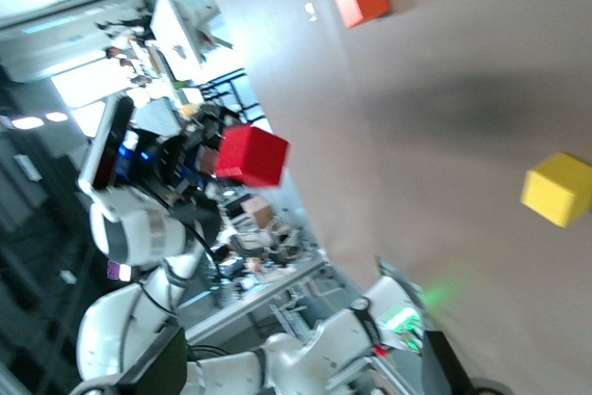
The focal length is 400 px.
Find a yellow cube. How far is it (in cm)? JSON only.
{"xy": [564, 186], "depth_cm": 38.7}
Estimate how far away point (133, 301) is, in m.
0.666
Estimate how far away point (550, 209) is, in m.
0.405
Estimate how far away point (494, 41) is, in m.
0.434
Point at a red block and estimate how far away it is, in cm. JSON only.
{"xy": [245, 141], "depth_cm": 39.1}
